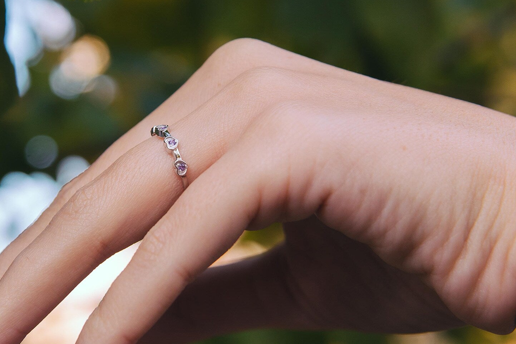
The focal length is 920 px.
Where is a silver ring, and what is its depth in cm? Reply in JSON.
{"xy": [173, 149], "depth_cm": 24.1}
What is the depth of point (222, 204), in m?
0.228
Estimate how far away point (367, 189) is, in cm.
23.5
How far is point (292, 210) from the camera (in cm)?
24.0
